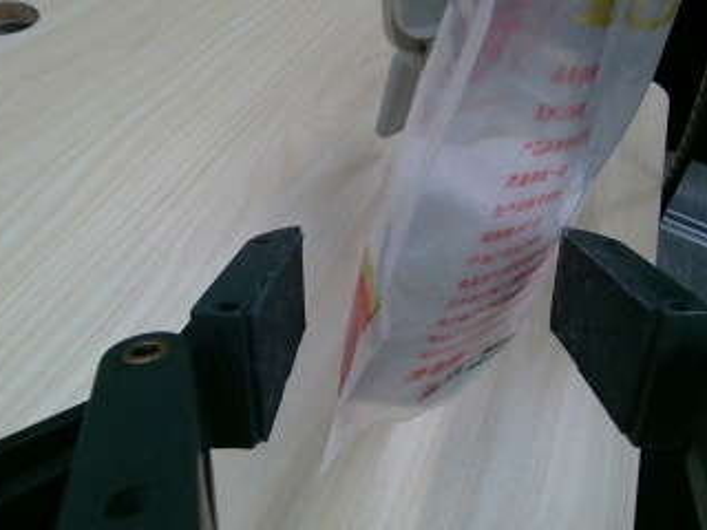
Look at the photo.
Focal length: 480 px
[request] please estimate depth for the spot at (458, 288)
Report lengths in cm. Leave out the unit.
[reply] 10.7
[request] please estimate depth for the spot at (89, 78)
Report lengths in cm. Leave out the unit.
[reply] 35.8
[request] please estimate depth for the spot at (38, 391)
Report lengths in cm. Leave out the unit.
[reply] 22.8
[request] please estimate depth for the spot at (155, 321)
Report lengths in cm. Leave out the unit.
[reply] 25.2
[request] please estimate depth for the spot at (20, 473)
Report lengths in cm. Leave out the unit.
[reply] 6.9
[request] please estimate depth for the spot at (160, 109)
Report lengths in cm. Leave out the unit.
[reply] 34.6
